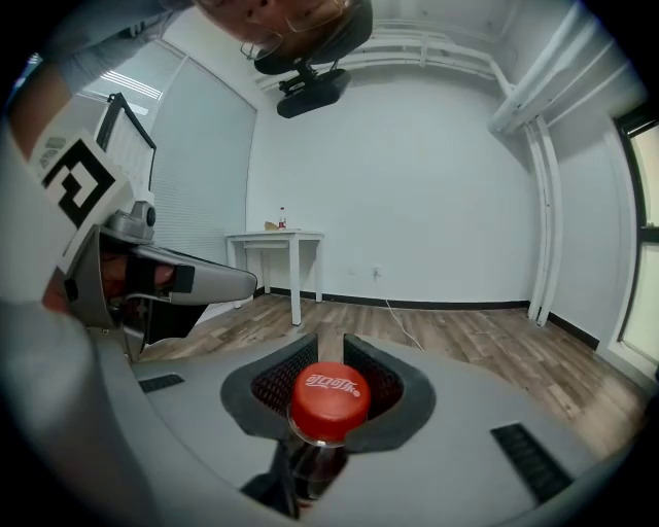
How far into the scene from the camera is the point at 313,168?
5.109ft

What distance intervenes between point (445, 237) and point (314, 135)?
175.5 centimetres

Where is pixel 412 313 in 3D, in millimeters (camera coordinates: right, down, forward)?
(772, 524, 1330)

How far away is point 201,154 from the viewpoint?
0.961 metres

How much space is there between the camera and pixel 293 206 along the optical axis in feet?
5.501

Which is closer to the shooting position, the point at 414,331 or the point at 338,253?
the point at 414,331

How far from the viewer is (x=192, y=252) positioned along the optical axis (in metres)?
1.044

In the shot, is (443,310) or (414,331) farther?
(443,310)

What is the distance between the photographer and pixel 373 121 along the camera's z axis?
130.2cm

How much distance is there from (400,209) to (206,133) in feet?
6.306

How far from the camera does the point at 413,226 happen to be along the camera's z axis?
1345 mm

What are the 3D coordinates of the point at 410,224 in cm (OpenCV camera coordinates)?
(74.6, -31.1, 135.2)

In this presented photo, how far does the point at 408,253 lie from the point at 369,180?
803 mm

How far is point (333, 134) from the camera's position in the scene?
56.77 inches

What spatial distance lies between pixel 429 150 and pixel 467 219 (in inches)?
29.87

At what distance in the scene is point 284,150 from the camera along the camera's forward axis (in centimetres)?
162.4

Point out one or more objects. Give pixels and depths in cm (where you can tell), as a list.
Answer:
- red cap (330, 398)
- white table (279, 242): 118.6 cm
